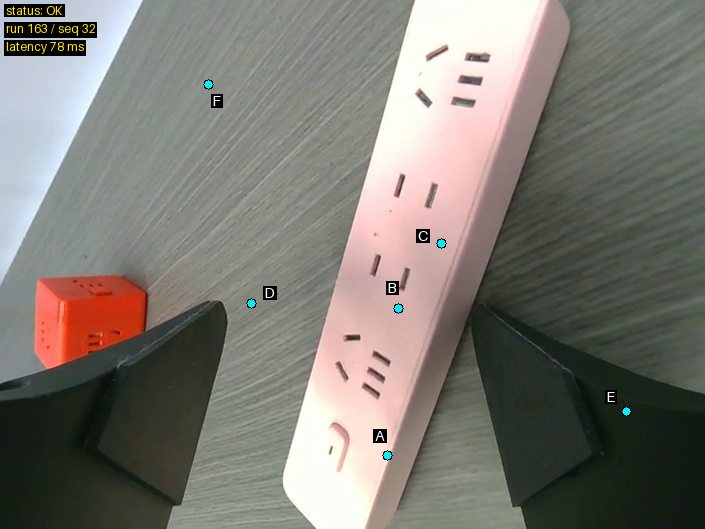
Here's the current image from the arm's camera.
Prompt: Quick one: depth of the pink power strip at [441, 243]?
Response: approximately 0.129 m

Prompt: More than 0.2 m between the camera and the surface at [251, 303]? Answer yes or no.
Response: yes

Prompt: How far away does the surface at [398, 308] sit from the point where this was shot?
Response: approximately 0.139 m

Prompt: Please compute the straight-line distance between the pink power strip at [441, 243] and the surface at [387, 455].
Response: approximately 0.073 m

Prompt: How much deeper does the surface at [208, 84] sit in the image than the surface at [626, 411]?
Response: approximately 0.198 m

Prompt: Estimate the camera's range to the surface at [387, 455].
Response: approximately 0.143 m

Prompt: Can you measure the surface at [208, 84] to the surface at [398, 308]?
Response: approximately 0.206 m

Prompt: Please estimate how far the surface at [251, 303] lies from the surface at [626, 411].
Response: approximately 0.201 m

